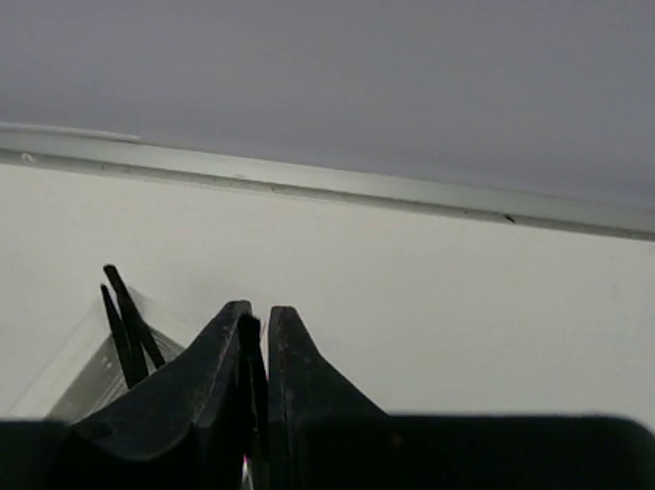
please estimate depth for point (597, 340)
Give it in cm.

46.0 centimeters

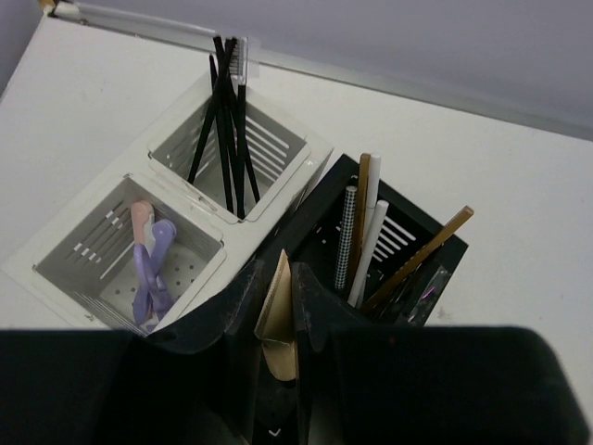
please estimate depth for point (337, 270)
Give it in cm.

27.9 centimeters

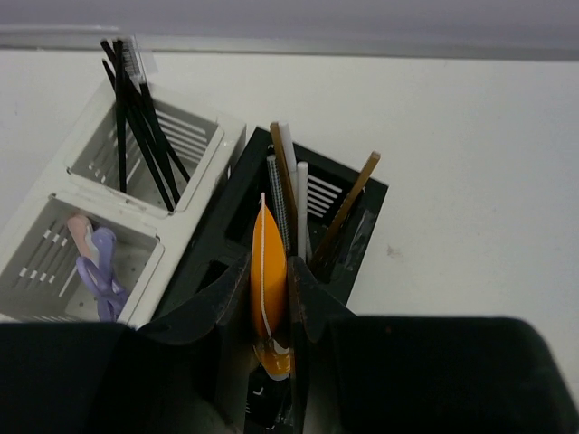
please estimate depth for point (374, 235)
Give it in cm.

38.2 centimeters

